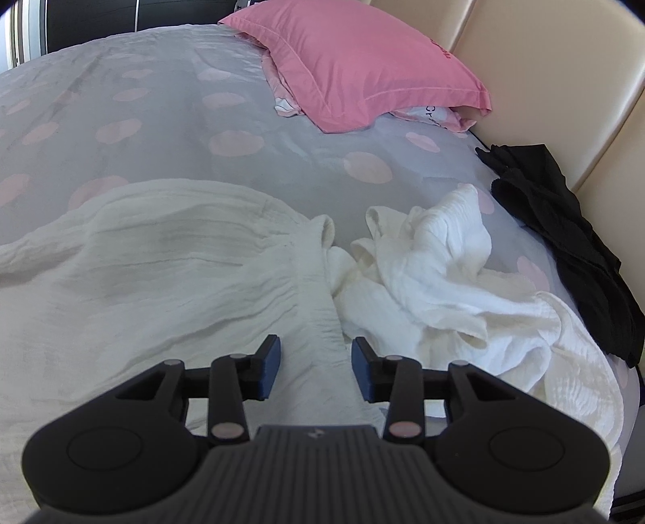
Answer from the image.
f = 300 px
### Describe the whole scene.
A black two-fingered gripper is held over a bed with crumpled white fabric lying on it. Further back are a pillow and a cream padded headboard, with a black piece of cloth lying along the right side.

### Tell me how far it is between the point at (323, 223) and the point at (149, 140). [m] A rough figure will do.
0.27 m

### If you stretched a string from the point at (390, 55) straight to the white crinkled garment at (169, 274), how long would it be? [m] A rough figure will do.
0.54 m

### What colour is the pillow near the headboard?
Pink

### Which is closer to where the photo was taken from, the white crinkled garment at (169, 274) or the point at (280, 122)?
The white crinkled garment at (169, 274)

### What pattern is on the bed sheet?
The sheet has pale pink round spots scattered over a greyish background.

